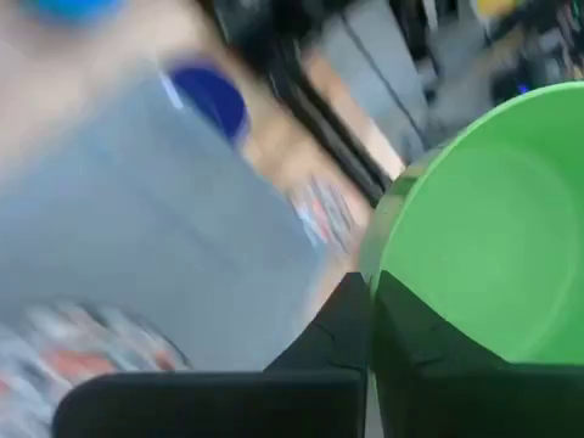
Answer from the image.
The spot at (124, 116) and the spot at (467, 52): which one is nearer to the camera? -> the spot at (124, 116)
The spot at (314, 351) and the spot at (580, 186): which one is nearer to the camera? -> the spot at (314, 351)
The spot at (105, 180) and the spot at (24, 55): which one is nearer to the camera? -> the spot at (105, 180)
From where this photo was taken, how far away is the spot at (49, 78)? Round it. -> 41 cm
Straight-line distance, the spot at (105, 180) to the spot at (49, 78)? Round it. -> 21 cm
Quick check: how far is the spot at (124, 116) from the spot at (580, 186)? Round it. -> 27 cm
